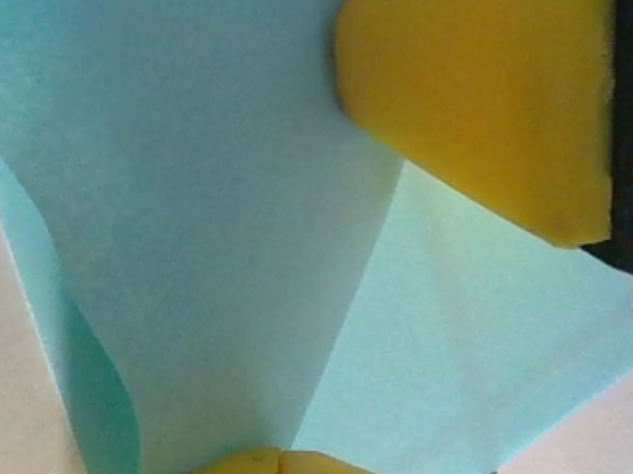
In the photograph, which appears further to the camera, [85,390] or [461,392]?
[461,392]

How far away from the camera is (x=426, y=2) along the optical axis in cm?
8.1

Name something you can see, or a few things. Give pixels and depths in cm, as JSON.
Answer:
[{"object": "paper", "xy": [175, 131], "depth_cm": 8.8}]

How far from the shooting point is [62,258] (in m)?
0.082

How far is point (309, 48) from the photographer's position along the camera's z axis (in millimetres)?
96

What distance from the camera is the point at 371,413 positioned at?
0.109 m

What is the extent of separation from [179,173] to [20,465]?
37 millimetres

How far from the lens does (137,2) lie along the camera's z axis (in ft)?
0.273

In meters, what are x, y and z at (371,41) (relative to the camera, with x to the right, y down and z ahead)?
(0.006, -0.023, 0.090)

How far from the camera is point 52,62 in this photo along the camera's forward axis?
0.079 meters

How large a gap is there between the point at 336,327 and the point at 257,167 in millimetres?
25

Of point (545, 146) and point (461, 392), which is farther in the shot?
point (461, 392)

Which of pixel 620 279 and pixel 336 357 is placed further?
pixel 620 279

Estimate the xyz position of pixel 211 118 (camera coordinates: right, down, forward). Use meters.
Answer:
(-0.013, -0.014, 0.090)

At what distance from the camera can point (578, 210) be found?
7.4 centimetres

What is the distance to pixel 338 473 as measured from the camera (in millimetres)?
84

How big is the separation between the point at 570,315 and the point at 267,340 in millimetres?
59

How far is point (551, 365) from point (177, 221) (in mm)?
73
